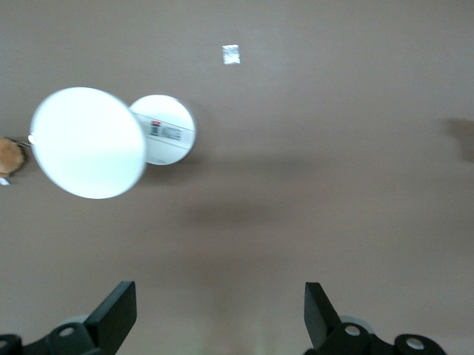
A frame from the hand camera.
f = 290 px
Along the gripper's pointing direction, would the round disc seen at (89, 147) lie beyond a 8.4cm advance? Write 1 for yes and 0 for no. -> 1
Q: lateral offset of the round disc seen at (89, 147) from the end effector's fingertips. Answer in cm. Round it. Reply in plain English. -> Lining my fingers up with the round disc seen at (89, 147) takes a sideways move of 15cm left.
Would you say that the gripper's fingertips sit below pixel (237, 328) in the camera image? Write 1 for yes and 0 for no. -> 0.
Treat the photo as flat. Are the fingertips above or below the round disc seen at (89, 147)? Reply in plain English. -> The fingertips appear below the round disc seen at (89, 147) in the photo.
